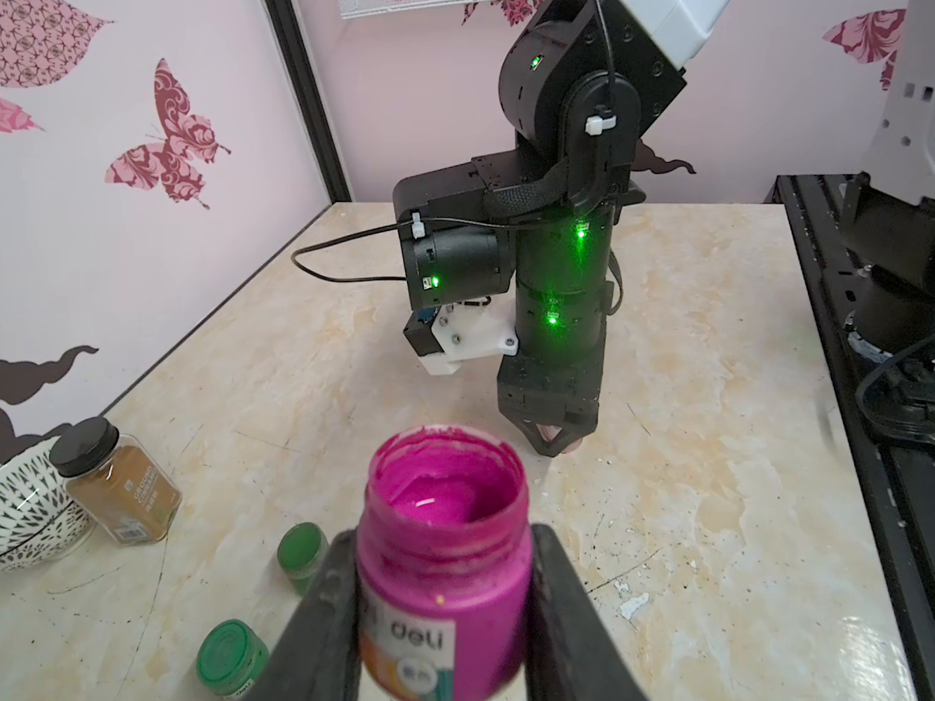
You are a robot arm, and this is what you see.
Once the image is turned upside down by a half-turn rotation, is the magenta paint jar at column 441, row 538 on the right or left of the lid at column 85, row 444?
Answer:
left
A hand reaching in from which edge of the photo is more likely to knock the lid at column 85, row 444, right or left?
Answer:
left
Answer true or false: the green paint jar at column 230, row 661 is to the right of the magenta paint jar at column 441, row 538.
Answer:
false
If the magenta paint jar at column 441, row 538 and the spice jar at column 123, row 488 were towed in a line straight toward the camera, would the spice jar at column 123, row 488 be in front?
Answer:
no
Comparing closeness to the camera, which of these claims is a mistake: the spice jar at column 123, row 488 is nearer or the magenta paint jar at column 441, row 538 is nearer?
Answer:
the spice jar is nearer
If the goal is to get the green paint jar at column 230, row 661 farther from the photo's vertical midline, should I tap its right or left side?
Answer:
right
